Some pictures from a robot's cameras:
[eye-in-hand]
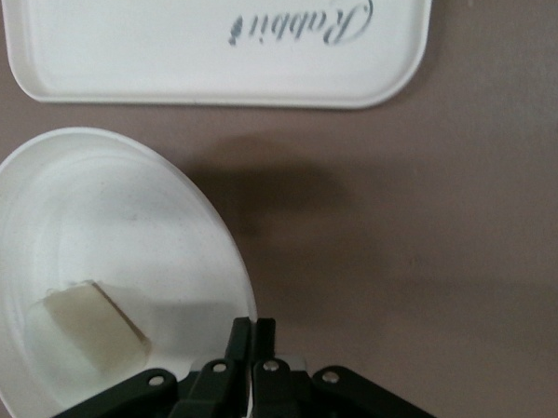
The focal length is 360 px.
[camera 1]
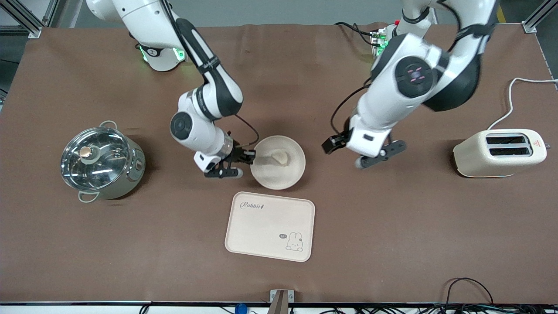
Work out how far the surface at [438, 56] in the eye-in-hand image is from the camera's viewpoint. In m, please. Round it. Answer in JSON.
{"value_m": 0.18}
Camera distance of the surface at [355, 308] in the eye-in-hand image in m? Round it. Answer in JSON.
{"value_m": 0.22}
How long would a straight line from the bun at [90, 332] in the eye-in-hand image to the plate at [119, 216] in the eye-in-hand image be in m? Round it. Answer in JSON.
{"value_m": 0.06}
